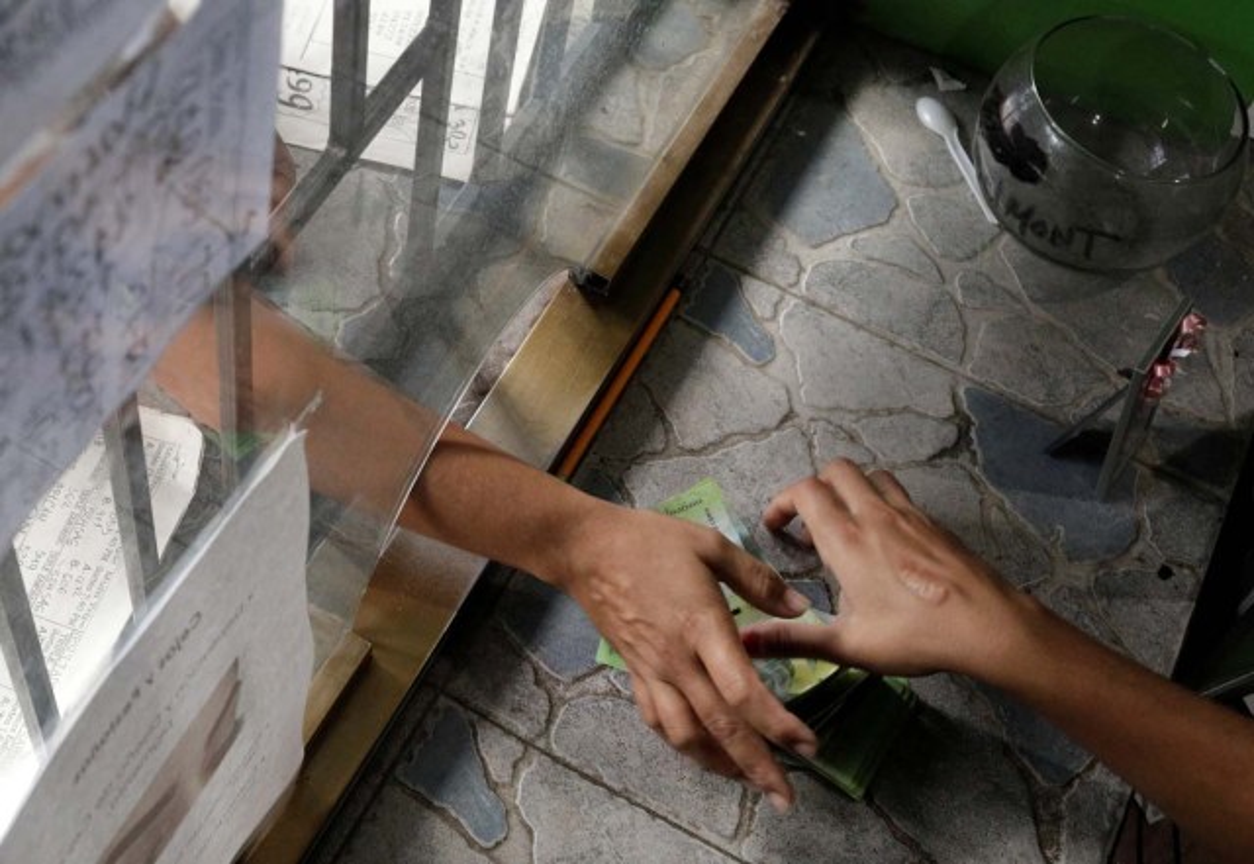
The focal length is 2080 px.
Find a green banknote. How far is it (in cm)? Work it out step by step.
Location: (804, 680)
Edge pixels: (671, 500), (878, 763)
Span in pixels = √((878 − 671)² + (763 − 500)²) = 335 px
Actual span ≈ 15.4 cm
Depth = focal length × actual span / span in pixels = 2080 × 15.4 / 335 = 95.6 cm
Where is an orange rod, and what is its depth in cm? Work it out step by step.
Location: (616, 386)
Edge pixels: (561, 477), (676, 288)
Span in pixels = √((676 − 561)² + (477 − 288)²) = 221 px
Actual span ≈ 11.2 cm
Depth = focal length × actual span / span in pixels = 2080 × 11.2 / 221 = 105.4 cm
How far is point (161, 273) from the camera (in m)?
0.54
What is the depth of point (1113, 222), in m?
1.12
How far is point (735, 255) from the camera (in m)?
1.14
